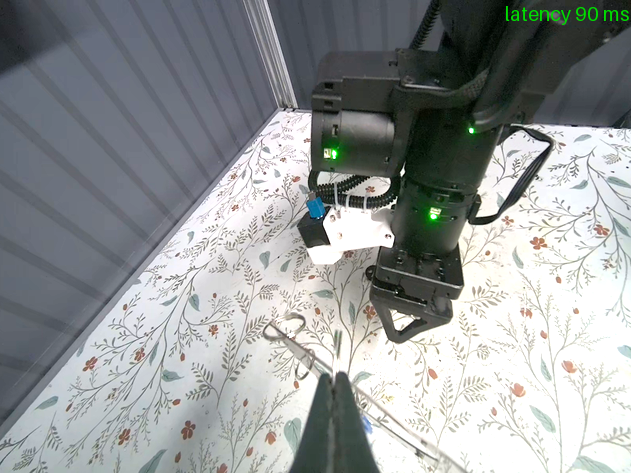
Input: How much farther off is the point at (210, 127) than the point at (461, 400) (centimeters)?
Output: roughly 32 cm
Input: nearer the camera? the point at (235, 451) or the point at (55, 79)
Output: the point at (235, 451)
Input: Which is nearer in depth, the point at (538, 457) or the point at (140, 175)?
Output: the point at (538, 457)
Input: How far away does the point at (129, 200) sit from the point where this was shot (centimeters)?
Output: roughly 48 cm
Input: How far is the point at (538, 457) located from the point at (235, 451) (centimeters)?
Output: roughly 29 cm
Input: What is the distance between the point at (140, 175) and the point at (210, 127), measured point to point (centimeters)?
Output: roughly 17 cm
